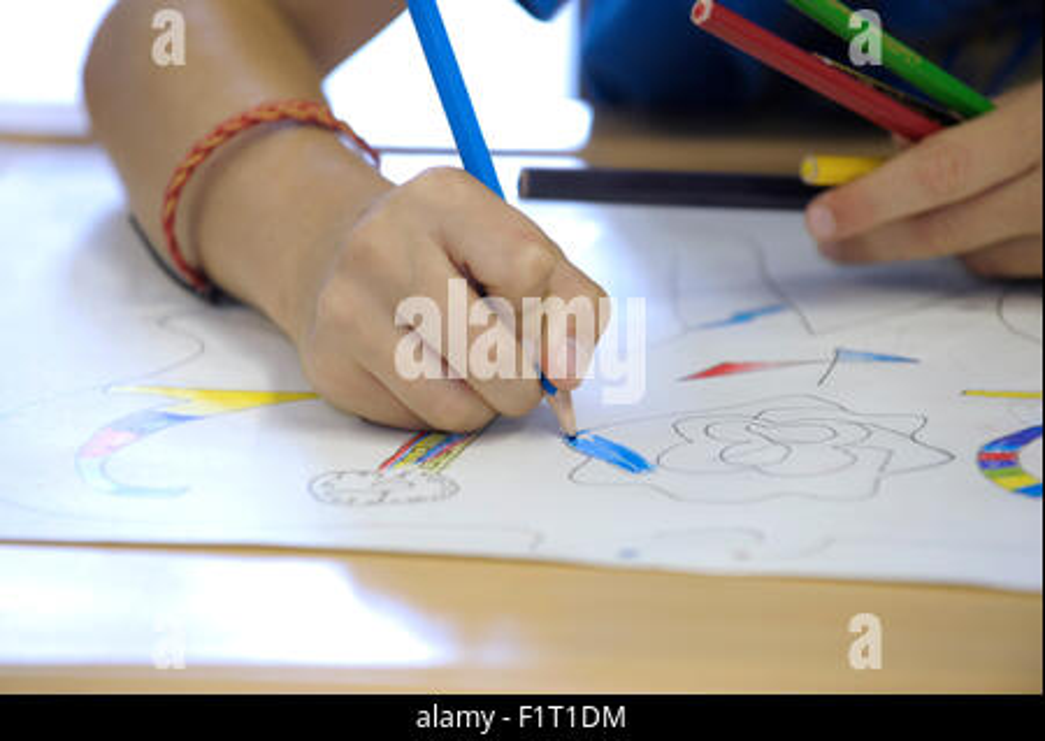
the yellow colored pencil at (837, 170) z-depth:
0.45 meters
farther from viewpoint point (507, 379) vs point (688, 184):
point (688, 184)
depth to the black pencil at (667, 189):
0.46 meters
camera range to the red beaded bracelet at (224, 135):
0.43 meters
